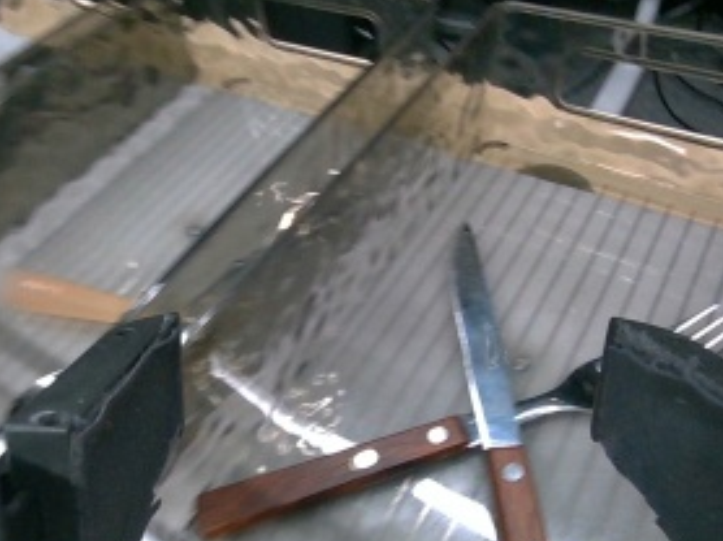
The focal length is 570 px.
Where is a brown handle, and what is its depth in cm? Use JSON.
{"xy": [266, 495], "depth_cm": 19.5}
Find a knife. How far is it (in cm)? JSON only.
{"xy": [521, 537], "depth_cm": 18.2}
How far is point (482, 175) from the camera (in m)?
0.30
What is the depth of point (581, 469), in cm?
19.9
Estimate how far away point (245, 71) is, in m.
0.36
